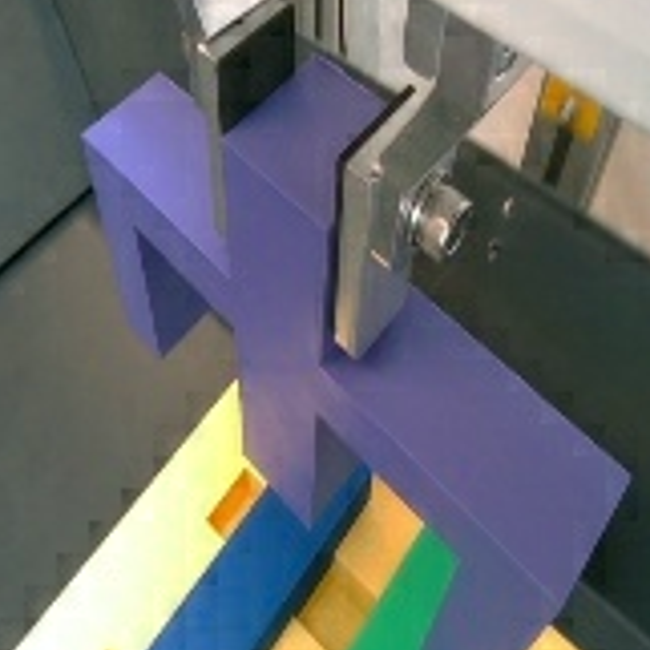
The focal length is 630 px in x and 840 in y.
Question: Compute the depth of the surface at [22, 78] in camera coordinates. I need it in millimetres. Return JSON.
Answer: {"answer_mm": 500}

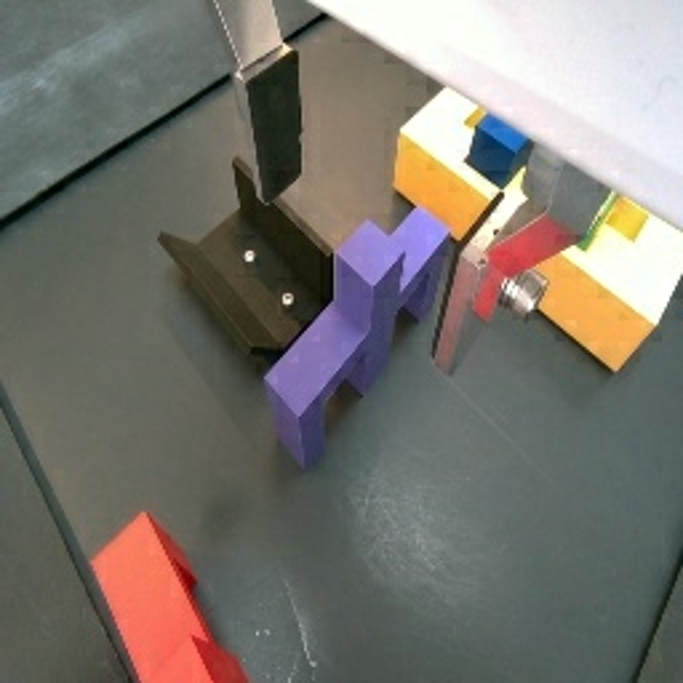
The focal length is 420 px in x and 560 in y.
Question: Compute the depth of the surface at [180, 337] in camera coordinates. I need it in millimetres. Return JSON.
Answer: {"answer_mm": 342}

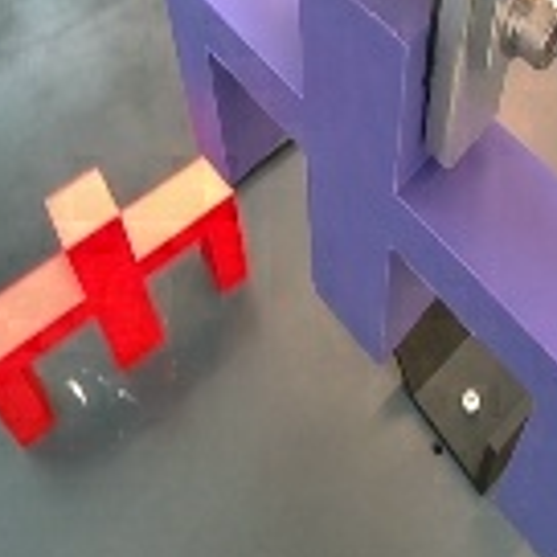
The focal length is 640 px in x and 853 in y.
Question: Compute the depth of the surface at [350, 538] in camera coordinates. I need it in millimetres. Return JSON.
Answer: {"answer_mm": 362}

